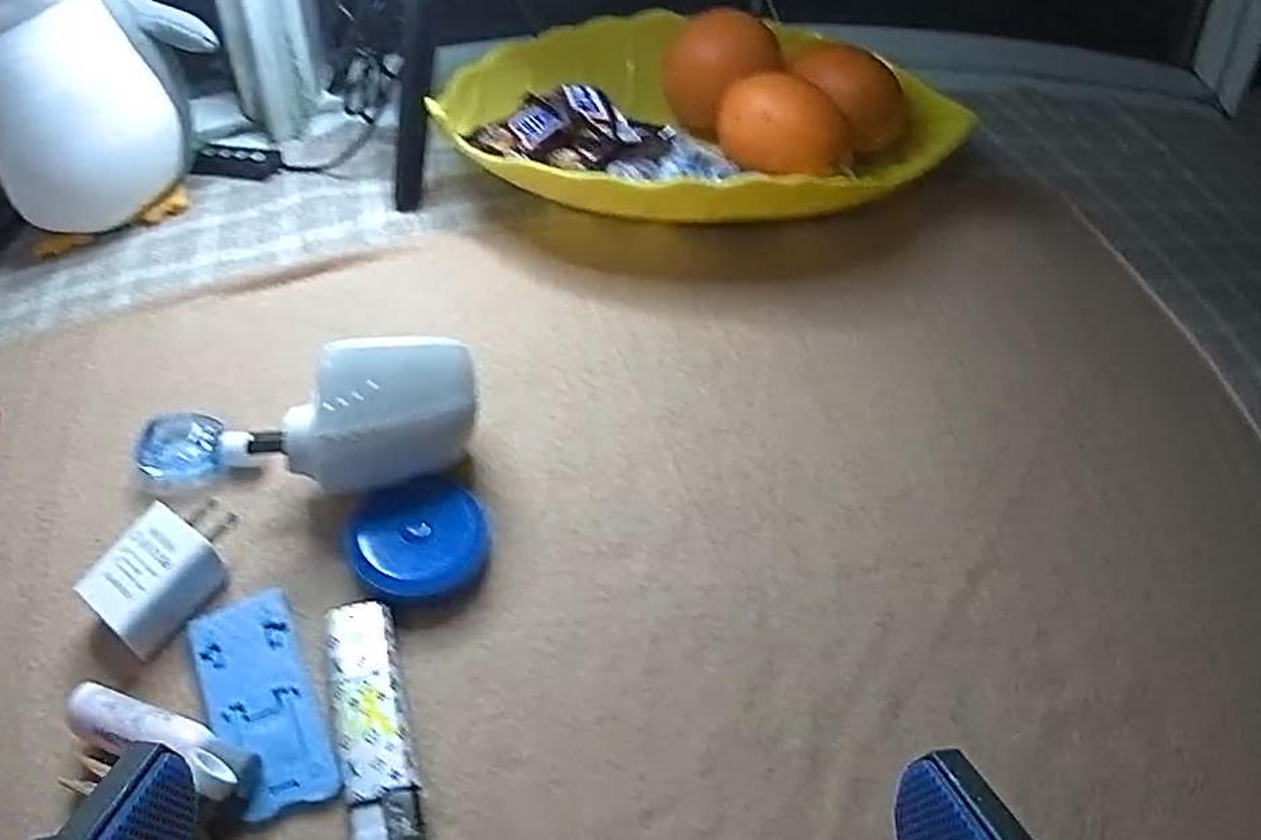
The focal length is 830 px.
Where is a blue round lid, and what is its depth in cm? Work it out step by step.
Location: (414, 540)
Opposite edges: (350, 560), (487, 522)
Size in the image = √((487 - 350)² + (560 - 522)²) = 142 px
Actual size ≈ 5.0 cm
Distance from the camera = focal length × actual size / size in the image = 830 × 5.0 / 142 = 29.2 cm
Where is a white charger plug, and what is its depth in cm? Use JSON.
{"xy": [159, 571], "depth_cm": 26.8}
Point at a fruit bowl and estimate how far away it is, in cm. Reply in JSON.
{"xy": [617, 53], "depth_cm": 46.5}
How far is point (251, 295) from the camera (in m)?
0.389
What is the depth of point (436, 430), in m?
0.283
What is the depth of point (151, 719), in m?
0.238
